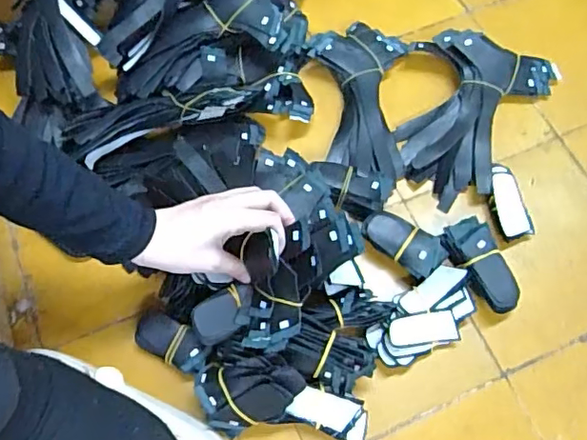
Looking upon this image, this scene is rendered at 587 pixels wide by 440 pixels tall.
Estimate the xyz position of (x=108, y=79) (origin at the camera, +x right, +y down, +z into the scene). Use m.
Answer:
(-0.222, -0.168, 0.658)

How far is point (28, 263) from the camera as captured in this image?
22.23 inches

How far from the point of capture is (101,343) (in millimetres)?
537

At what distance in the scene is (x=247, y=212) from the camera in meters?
0.459

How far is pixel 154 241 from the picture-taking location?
1.469ft

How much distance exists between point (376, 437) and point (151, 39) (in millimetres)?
474

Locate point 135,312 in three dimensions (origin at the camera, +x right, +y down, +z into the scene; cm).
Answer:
(-15.8, 9.3, 55.0)

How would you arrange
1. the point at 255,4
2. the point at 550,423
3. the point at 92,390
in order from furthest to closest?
the point at 255,4 > the point at 550,423 > the point at 92,390

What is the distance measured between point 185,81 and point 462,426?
0.454 m

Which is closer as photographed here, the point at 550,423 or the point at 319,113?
the point at 550,423

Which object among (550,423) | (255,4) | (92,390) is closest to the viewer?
(92,390)

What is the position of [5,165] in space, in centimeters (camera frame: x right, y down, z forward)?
(-20.0, -3.8, 38.0)

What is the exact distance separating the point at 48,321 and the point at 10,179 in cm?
21.3

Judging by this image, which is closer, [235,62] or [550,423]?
[550,423]

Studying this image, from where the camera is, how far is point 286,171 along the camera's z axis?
0.555 metres

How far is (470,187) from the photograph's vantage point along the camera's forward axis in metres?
0.591

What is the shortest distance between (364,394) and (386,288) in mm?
108

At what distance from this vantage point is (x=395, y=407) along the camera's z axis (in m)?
0.511

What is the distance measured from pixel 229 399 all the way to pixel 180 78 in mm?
350

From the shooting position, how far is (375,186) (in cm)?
55.7

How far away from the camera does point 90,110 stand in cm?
58.0

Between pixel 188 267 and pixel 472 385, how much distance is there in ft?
0.942

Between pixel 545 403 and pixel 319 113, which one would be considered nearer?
pixel 545 403
